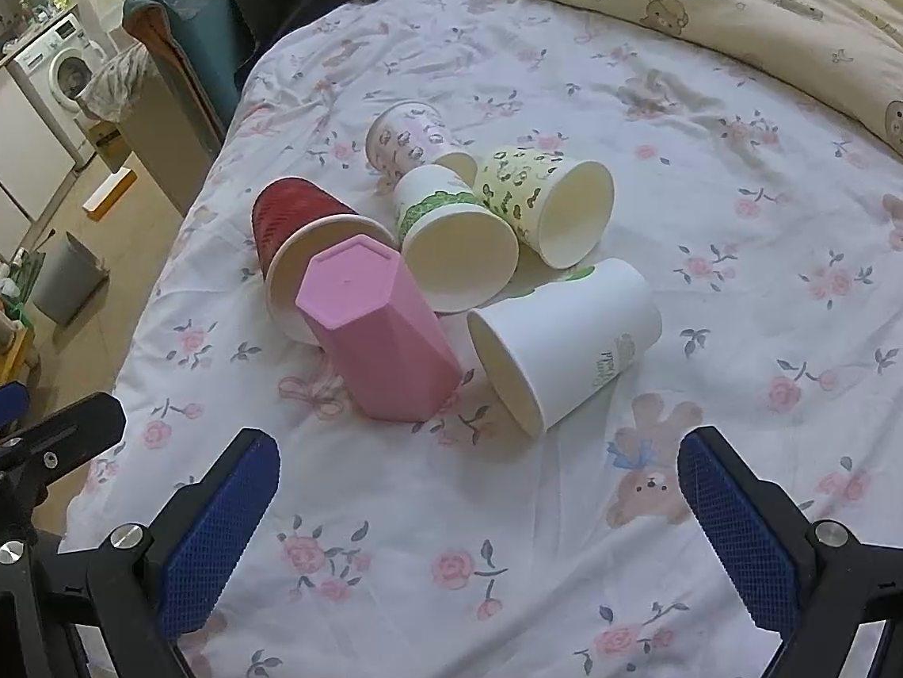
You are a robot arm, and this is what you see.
If motion from the pink hexagonal cup at (x=363, y=304)'s position to the green-patterned cup at (x=557, y=201)'s position continued one more equal step, would it end up to the right or left of the green-patterned cup at (x=557, y=201)?
Right
First claim: the pink hexagonal cup at (x=363, y=304) is closer to the camera than the panda-print cup at (x=407, y=136). Second claim: the panda-print cup at (x=407, y=136) is closer to the camera than the pink hexagonal cup at (x=363, y=304). Which should be rejected, the first claim or the second claim?
The second claim
In the picture, if the panda-print cup at (x=407, y=136) slid a little to the left, would the sideways gap between the panda-print cup at (x=407, y=136) and the green-patterned cup at (x=557, y=201) widen?
Yes
If the photo were flipped upside down, which of the pink hexagonal cup at (x=363, y=304) or the panda-print cup at (x=407, y=136) would end up nearer the bottom edge?
The panda-print cup
